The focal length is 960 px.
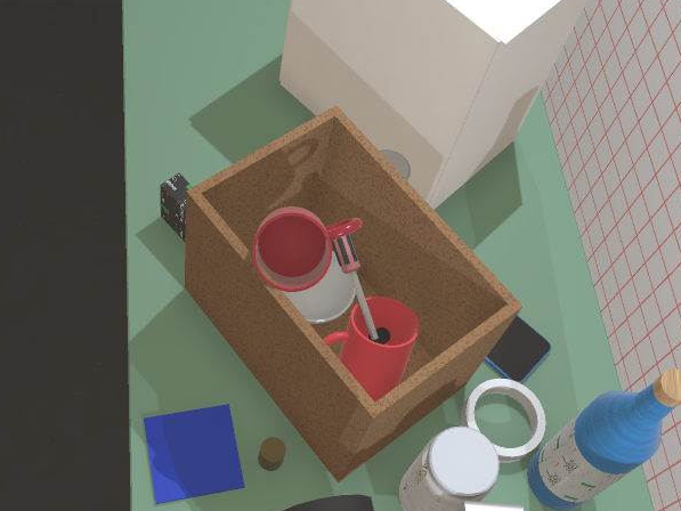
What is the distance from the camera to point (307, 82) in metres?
1.285

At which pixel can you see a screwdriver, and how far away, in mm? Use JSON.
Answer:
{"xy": [350, 266], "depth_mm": 1051}

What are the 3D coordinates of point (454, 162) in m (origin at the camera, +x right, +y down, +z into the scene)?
(0.139, -0.114, 1.175)

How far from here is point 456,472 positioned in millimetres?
955

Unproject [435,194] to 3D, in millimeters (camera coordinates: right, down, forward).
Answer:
(122, -78, 1236)

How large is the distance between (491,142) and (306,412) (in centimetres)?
44.7

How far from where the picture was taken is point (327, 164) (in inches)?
44.09

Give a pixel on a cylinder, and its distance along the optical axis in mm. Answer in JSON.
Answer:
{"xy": [272, 454], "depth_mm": 1045}

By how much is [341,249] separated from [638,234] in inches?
18.72

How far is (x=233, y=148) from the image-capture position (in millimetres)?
1273

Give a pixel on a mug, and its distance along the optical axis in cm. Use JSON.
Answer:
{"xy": [371, 356], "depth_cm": 103.8}

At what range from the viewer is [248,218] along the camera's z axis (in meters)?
1.102

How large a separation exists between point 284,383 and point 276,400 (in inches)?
2.53

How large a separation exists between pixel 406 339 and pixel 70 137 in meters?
1.502

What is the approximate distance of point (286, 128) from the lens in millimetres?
1302

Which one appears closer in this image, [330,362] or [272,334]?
[330,362]

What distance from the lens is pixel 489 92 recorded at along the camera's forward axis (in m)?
1.071

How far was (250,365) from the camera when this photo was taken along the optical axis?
1.112 m
